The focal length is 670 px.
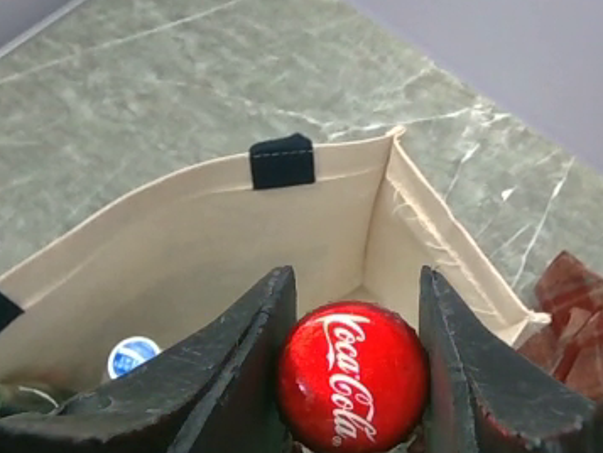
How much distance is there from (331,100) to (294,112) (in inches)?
1.70

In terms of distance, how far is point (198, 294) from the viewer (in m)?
0.497

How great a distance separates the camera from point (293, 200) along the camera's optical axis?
42.3 centimetres

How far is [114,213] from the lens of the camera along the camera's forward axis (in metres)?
0.379

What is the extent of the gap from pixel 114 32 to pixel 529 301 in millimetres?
532

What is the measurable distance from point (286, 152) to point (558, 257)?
1.103 feet

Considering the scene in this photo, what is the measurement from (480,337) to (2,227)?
2.081ft

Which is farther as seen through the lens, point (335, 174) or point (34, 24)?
point (34, 24)

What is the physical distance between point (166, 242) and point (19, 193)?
0.307 metres

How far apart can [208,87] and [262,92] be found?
0.058 m

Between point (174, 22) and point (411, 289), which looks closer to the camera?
point (411, 289)

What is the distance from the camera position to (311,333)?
11.5cm

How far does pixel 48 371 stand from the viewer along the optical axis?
1.431 feet

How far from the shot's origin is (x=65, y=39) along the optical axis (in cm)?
75.2

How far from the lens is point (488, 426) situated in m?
0.033

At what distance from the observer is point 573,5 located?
0.576 metres

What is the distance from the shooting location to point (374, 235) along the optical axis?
506mm

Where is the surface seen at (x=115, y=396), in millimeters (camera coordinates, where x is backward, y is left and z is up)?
(-80, 21, -20)

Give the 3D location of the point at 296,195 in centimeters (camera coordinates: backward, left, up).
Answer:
(-41.9, 0.2, 2.0)

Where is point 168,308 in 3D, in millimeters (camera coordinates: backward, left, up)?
(-493, 94, -58)

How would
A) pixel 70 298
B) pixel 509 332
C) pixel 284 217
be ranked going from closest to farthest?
pixel 509 332 → pixel 70 298 → pixel 284 217

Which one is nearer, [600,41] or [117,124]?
[600,41]

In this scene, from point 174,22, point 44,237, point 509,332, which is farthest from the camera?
point 174,22
